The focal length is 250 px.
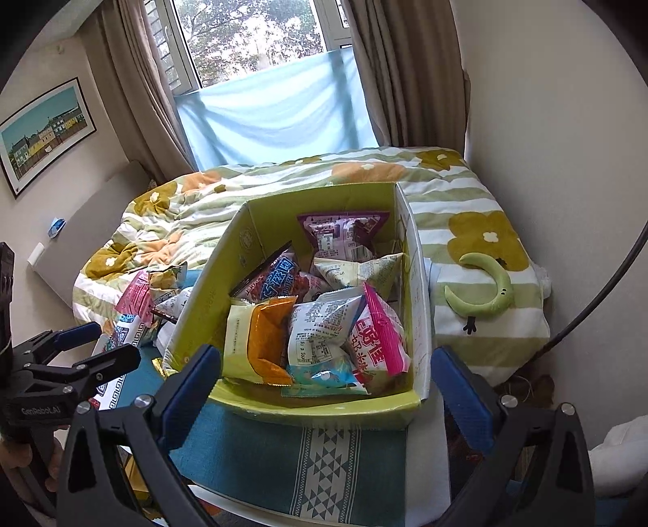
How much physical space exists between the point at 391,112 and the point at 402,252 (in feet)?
3.752

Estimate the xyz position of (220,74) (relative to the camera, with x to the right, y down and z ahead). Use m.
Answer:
(-0.652, -1.262, 1.068)

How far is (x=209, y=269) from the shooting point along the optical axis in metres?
0.300

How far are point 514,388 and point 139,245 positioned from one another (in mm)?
1601

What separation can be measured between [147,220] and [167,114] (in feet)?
2.357

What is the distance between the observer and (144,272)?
46.2 cm

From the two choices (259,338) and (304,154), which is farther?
(304,154)

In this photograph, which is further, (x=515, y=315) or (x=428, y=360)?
(x=515, y=315)

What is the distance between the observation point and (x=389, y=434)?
9.16 inches

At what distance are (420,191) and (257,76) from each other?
1.198m

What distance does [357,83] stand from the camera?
1.112 meters

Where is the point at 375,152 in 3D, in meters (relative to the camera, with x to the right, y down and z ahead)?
(0.263, -0.631, 1.140)

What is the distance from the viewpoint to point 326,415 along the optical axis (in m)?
0.157

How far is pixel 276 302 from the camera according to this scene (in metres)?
0.298

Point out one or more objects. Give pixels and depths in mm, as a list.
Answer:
- purple packet (344, 235): 340 mm
- green cardboard box (324, 410): 165 mm
- pink packet (380, 332): 222 mm

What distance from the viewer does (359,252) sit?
0.343 metres

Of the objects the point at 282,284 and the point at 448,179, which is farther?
the point at 448,179

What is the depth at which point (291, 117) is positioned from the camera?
4.283ft
